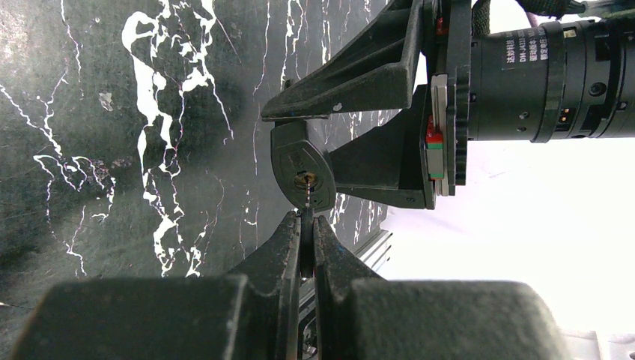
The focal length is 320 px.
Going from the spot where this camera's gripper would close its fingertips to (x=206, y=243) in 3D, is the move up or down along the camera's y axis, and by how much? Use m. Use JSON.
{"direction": "down", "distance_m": 0.021}

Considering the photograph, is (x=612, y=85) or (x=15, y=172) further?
(x=612, y=85)

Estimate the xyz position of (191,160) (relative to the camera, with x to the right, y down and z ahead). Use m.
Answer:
(-0.070, -0.013, 0.189)

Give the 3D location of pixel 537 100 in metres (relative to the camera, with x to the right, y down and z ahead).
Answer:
(0.106, -0.039, 0.150)

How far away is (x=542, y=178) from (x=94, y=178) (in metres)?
0.628

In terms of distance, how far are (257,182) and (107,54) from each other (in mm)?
132

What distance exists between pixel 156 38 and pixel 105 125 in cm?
5.1

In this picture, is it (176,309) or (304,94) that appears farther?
(304,94)

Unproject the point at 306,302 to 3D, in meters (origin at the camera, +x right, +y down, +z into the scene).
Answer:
(-0.006, 0.135, 0.365)

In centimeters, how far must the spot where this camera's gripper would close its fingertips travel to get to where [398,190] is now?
6.9

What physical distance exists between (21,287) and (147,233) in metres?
0.055

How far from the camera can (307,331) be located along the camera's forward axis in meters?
0.369

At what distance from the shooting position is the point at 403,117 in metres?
0.222

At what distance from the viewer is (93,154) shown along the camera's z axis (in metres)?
0.140

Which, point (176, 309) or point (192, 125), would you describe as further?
point (192, 125)

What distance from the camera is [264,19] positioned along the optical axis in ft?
0.750

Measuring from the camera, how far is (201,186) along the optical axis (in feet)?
0.651

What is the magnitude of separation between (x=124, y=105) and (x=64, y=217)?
5.5cm

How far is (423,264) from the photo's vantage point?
0.662m

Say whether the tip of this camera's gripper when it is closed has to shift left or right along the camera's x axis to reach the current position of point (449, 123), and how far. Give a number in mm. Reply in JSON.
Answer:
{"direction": "right", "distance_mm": 65}

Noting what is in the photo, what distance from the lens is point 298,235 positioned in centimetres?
11.6

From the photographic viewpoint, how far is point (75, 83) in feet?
0.426

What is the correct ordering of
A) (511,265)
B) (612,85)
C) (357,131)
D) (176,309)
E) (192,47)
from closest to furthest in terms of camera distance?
(176,309), (612,85), (192,47), (357,131), (511,265)

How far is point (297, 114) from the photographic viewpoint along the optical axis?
163mm

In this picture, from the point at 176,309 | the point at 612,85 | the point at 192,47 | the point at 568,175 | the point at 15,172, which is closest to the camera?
the point at 176,309

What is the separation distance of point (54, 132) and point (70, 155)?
11mm

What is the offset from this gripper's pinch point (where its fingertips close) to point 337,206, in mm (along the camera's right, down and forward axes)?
(34, 12, 252)
